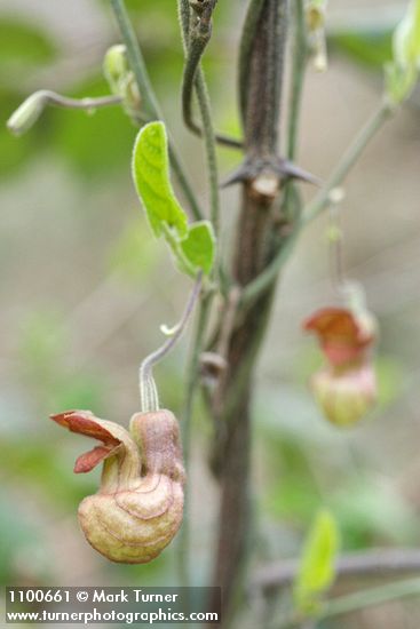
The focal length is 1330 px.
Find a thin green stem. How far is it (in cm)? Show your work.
Pixel: (188, 431)
Edge pixels: (181, 582), (204, 296)
Size in the image = sqrt((204 - 181)**2 + (582 - 296)**2) = 287 px
Actual size ~ 5.8 cm
Distance = focal length * actual size / size in the image = 1330 * 5.8 / 287 = 26.9 cm
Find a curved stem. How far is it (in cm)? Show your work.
Pixel: (317, 202)
Edge pixels: (246, 303), (388, 104)
Size in the image = sqrt((388 - 246)**2 + (303 - 104)**2) = 244 px
Actual size ~ 5.3 cm
Distance = focal length * actual size / size in the image = 1330 * 5.3 / 244 = 28.9 cm
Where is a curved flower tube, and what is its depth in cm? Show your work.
Pixel: (131, 484)
Edge pixels: (133, 415), (137, 563)
Size in the image = sqrt((137 - 133)**2 + (563 - 415)**2) = 148 px
Actual size ~ 2.5 cm
Distance = focal length * actual size / size in the image = 1330 * 2.5 / 148 = 22.5 cm
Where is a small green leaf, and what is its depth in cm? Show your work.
Pixel: (167, 205)
Edge pixels: (139, 133), (206, 273)
Size in the image = sqrt((206 - 139)**2 + (273 - 133)**2) = 155 px
Actual size ~ 2.9 cm
Distance = focal length * actual size / size in the image = 1330 * 2.9 / 155 = 24.9 cm
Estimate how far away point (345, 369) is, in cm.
31.4
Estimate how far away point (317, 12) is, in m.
0.27
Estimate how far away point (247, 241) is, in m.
0.28
